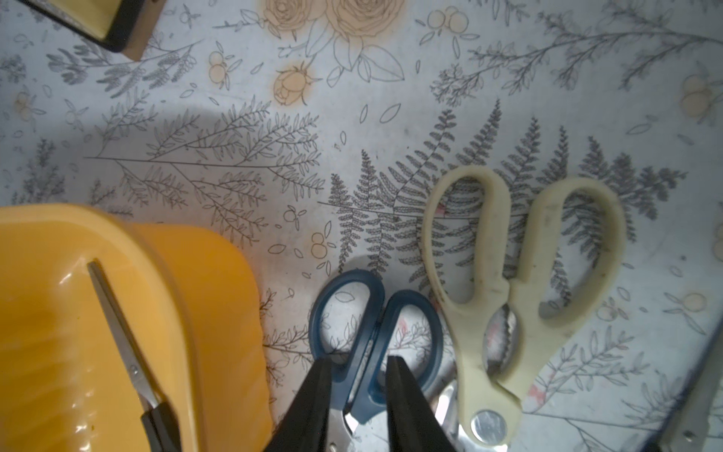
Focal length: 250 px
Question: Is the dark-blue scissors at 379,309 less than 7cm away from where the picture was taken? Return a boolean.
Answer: False

